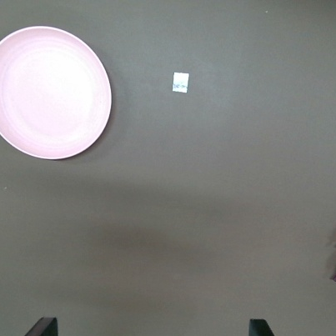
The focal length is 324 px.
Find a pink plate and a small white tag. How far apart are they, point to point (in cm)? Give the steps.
Pink plate: pixel (46, 93), depth ≈ 52.4 cm
Small white tag: pixel (181, 82), depth ≈ 53.2 cm
Difference in the image plane ≈ 22.1 cm
Depth difference = 53.2 - 52.4 = 0.8 cm
Total distance = √(difference in the image plane² + depth difference²) = √(22.1² + 0.8²) = 22.1 cm
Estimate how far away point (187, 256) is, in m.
0.607
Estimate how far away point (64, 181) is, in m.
0.562
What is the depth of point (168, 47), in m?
0.518
